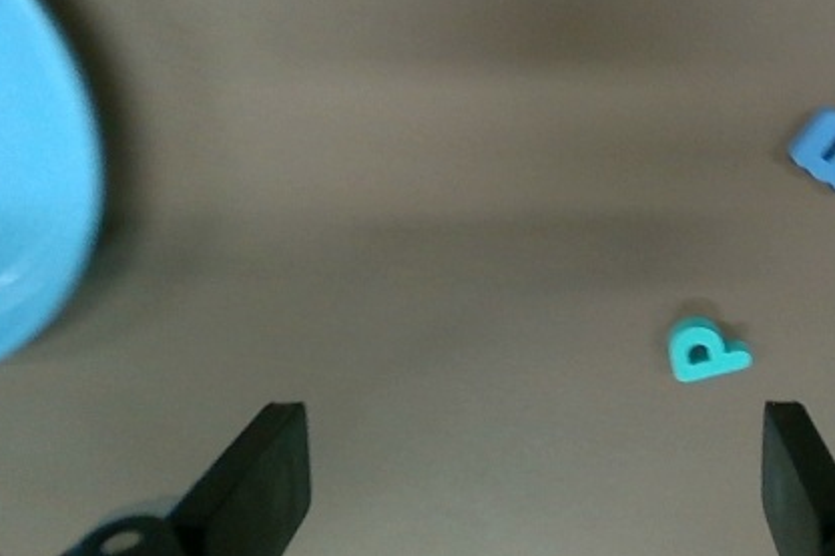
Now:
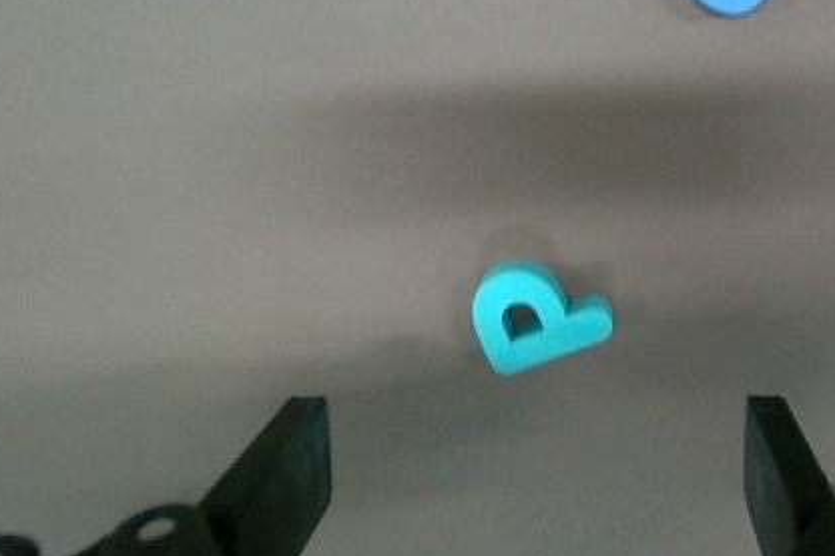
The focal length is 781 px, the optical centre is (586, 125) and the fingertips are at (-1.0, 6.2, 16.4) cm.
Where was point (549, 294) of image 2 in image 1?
[716, 340]
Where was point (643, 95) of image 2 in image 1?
[793, 237]
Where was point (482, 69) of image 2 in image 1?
[701, 212]
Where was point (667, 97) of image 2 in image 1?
[807, 239]
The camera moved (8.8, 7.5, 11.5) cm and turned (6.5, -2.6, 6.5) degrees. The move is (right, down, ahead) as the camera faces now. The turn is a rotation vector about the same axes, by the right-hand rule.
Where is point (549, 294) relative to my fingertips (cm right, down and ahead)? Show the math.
Same point in image 1: (716, 340)
Lens distortion: small
Without the rotation = (716, 340) rotated by (-6.5, 2.6, -6.5) degrees = (788, 422)
Shift in x = 788 - 549 = 239 px
Pixels from centre = 788 - 586 = 202 px
Depth = (focal length · move right - pixels from centre · move ahead) / shift = (781 · 8.8 - 202 · 11.5) / 239 = (6872.8 - 2323) / 239 = 4549.8 / 239 = 19.0 cm
Right of the camera = (x - centre x) · depth / focal length = (549 - 586) · 19.0 / 781 = -0.9 cm
Down from the camera = (y - centre y) · depth / focal length = (294 - 125) · 19.0 / 781 = 4.1 cm
From the fingertips = (right, down, depth) - fingertips = (-0.9, 4.1, 19.0) - (-1.0, 6.2, 16.4) = (0.1, -2.1, 2.6) cm
Is that point where the fingertips would close? no
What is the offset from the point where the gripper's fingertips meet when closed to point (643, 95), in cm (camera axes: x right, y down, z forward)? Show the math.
Same point in image 1: (793, 237)
Lens distortion: small
Without the rotation = (793, 237) rotated by (-6.5, 2.6, -6.5) degrees = (853, 304)
Shift in x = 853 - 643 = 210 px
Pixels from centre = 853 - 586 = 267 px
Depth = (focal length · move right - pixels from centre · move ahead) / shift = (781 · 8.8 - 267 · 11.5) / 210 = (6872.8 - 3070.5) / 210 = 3802.3 / 210 = 18.1 cm
Right of the camera = (x - centre x) · depth / focal length = (643 - 586) · 18.1 / 781 = 1.3 cm
Down from the camera = (y - centre y) · depth / focal length = (95 - 125) · 18.1 / 781 = -0.7 cm
From the fingertips = (right, down, depth) - fingertips = (1.3, -0.7, 18.1) - (-1.0, 6.2, 16.4) = (2.3, -6.9, 1.7) cm
Is that point where the fingertips would close? no
